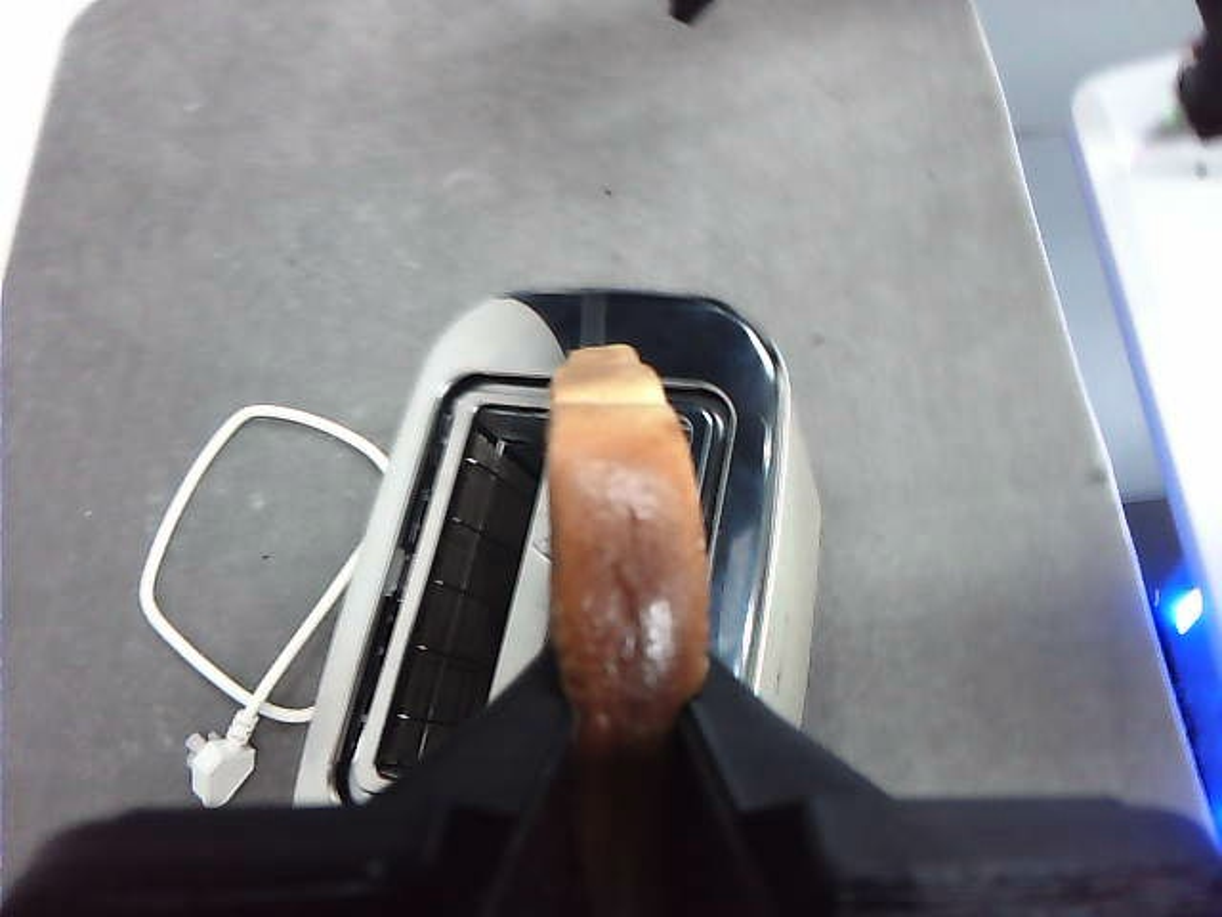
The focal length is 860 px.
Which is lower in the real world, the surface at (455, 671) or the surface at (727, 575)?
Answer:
The surface at (455, 671).
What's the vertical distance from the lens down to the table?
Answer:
0.463 m.
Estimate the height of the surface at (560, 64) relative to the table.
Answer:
0.000 m.
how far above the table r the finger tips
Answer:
0.342 m.
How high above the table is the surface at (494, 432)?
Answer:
0.161 m.
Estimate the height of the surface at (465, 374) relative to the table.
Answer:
0.180 m.
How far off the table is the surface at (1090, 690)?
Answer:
0.000 m.
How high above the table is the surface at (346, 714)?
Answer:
0.183 m.
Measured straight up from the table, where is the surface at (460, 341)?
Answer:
0.179 m.
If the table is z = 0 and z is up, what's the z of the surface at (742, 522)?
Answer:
0.182 m.
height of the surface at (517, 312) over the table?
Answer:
0.179 m.
